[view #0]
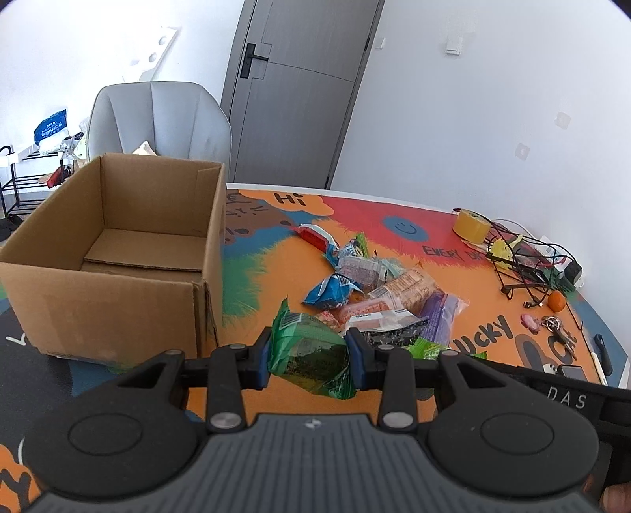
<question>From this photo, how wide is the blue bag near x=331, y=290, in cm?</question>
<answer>3.1 cm</answer>
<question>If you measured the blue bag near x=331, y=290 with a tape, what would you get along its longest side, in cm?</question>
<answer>4.8 cm</answer>
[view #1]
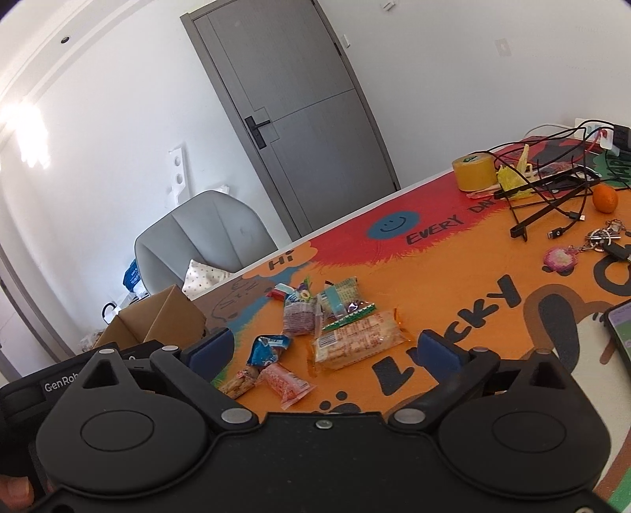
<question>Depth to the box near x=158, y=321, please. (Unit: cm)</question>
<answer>31.3 cm</answer>
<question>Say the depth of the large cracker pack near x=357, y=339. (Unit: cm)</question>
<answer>26.7 cm</answer>
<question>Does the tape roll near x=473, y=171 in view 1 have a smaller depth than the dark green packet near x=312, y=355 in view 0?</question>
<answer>No</answer>
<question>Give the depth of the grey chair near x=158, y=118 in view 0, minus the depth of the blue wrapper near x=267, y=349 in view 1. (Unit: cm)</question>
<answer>39.7 cm</answer>
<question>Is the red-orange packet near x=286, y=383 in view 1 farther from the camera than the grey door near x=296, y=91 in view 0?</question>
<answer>No</answer>
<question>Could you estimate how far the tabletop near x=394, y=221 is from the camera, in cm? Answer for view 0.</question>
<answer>53.5 cm</answer>
